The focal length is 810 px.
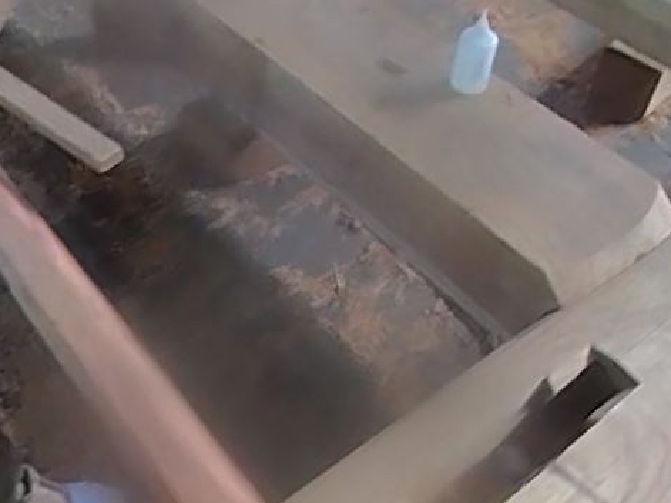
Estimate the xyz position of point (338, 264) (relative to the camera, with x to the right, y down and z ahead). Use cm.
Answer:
(0.5, 2.2, 141.5)

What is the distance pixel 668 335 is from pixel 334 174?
51.3 centimetres

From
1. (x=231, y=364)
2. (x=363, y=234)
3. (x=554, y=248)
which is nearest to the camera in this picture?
(x=554, y=248)

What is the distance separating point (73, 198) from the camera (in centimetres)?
148.5

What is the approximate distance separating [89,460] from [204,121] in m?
0.651

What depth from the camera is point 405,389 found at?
1248mm

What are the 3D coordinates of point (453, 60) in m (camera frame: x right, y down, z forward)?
(0.169, -0.272, 1.154)

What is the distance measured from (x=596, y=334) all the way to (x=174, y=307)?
722 mm

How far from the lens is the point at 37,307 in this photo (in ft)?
3.013

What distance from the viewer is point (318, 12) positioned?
1.194 meters

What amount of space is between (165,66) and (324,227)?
444 mm

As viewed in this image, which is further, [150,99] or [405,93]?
[150,99]

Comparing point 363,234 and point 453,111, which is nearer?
point 453,111

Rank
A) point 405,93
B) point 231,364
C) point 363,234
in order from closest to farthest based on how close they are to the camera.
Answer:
point 405,93
point 231,364
point 363,234

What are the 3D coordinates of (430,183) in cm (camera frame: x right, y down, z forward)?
(12.2, -8.8, 103.5)

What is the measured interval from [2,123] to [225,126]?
45.1 cm

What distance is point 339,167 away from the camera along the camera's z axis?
3.811ft

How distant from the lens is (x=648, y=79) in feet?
5.236

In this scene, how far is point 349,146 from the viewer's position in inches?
44.57

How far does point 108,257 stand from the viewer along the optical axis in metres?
1.425

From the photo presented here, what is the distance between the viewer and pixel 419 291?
137.5 centimetres

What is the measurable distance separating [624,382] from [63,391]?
2.563 feet

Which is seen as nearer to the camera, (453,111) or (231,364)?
(453,111)
